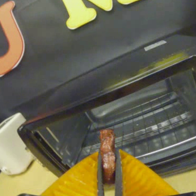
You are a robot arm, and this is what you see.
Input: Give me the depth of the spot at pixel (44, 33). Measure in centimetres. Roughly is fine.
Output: 56 centimetres.
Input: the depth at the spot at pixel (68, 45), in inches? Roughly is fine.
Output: Close to 22 inches.
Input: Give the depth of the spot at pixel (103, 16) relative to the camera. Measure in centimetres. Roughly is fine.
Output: Looks like 52 centimetres.
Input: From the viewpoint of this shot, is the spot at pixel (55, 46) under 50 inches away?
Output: yes
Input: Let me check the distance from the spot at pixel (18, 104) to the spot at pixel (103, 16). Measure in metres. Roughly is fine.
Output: ~0.51 metres
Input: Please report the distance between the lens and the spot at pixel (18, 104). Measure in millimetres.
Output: Depth: 664 millimetres.
